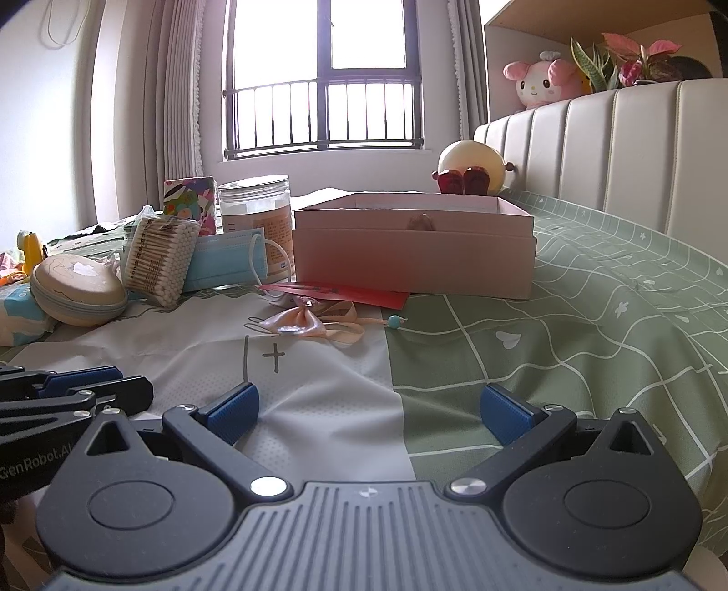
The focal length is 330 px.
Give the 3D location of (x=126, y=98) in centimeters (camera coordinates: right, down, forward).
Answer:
(-161.9, -139.0, 151.5)

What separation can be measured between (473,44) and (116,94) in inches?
92.91

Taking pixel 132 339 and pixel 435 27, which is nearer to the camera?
pixel 132 339

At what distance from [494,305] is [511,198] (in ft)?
2.789

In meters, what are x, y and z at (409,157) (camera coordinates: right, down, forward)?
(0.285, -1.007, 2.139)

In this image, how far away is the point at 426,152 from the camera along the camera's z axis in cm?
212.5

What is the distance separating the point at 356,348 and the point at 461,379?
0.193ft

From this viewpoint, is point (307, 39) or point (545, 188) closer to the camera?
point (545, 188)

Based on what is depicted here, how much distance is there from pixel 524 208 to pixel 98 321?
0.917m

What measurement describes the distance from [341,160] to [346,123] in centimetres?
28.9

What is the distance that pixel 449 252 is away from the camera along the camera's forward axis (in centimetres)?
25.1

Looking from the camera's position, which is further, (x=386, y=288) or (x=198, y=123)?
(x=198, y=123)

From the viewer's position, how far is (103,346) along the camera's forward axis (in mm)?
191

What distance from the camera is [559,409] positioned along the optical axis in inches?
3.30

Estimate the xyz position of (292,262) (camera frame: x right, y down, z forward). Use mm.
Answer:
(-77, -44, 341)

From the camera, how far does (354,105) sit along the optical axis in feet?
6.793

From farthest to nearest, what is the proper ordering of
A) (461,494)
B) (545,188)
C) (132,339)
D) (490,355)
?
(545,188)
(132,339)
(490,355)
(461,494)

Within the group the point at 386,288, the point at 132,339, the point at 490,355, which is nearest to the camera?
the point at 490,355

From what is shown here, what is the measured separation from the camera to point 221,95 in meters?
1.900

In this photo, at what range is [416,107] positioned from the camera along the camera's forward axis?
81.03 inches

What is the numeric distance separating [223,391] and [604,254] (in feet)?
1.507

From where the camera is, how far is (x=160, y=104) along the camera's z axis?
177.4 centimetres

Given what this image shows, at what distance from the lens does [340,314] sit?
21.1 centimetres
